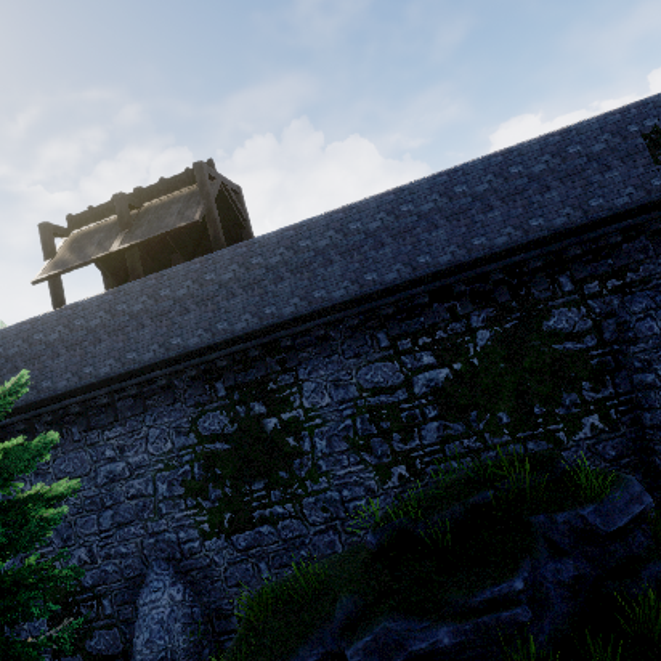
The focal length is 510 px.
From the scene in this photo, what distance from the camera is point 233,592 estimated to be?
15289 mm

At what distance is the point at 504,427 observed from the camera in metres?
13.4

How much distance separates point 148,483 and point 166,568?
2338 millimetres

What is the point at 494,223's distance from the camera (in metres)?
13.0

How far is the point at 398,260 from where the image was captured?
1362 centimetres

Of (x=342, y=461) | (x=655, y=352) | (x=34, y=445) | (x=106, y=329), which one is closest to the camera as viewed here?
(x=34, y=445)

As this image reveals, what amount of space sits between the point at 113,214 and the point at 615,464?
1748 centimetres

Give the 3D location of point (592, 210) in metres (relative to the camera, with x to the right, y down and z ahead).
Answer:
(6.59, -3.03, 12.39)

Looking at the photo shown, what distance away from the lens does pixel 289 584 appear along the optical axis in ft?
35.3

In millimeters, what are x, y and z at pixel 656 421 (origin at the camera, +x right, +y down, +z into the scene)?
(7469, 2001, 11865)

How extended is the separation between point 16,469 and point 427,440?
9.20 metres

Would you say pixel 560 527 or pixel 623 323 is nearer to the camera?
pixel 560 527

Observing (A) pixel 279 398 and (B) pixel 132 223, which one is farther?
(B) pixel 132 223

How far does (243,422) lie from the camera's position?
1525 cm

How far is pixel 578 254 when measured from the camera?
1263cm

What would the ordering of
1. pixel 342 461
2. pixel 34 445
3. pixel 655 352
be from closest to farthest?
pixel 34 445 < pixel 655 352 < pixel 342 461

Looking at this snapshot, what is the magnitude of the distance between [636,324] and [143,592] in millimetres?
14700

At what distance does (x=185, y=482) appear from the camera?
15.7 meters

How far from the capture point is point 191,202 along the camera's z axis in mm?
16395

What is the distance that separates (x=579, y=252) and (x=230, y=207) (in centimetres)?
1158

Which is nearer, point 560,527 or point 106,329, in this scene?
point 560,527

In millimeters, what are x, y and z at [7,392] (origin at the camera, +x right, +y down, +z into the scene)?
(-5487, 980, 9125)

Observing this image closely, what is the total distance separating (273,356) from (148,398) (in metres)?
4.16
